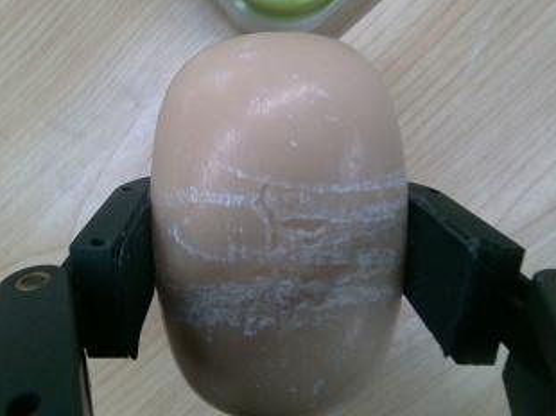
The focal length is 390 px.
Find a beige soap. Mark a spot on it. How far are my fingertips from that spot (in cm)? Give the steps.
Where the fingertips would meet: pixel (269, 207), depth ≈ 11.2 cm
Beige soap: pixel (278, 178), depth ≈ 6.6 cm
Ahead = object depth - fingertip depth = 6.6 - 11.2 = -4.6 cm
Right of the fingertips ≈ -0.2 cm
Down from the fingertips ≈ -0.6 cm
Distance = √(ahead² + right² + down²) = √((-4.6)² + (-0.2)² + (-0.6)²) = 4.6 cm
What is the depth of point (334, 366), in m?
0.075
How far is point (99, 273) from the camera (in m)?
0.065
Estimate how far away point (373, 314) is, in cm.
7.4
